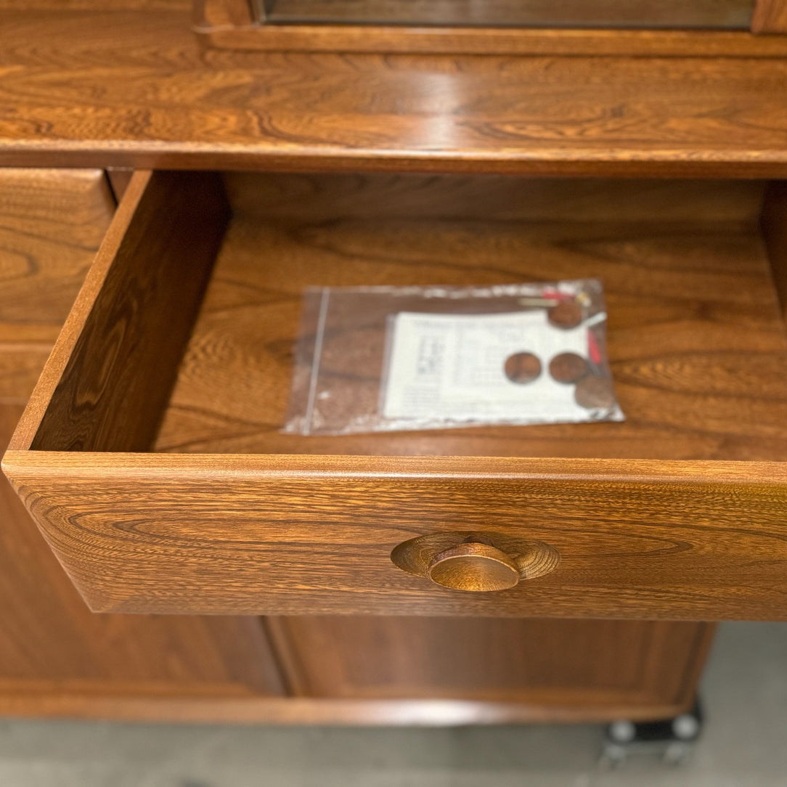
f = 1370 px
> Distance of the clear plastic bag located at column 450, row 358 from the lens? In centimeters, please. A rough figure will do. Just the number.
75
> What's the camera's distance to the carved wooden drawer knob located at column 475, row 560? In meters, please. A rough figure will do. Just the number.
0.59
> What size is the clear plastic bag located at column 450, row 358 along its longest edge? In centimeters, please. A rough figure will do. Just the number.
17
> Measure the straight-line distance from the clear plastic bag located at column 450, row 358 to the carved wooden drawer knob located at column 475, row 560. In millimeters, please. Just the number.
179
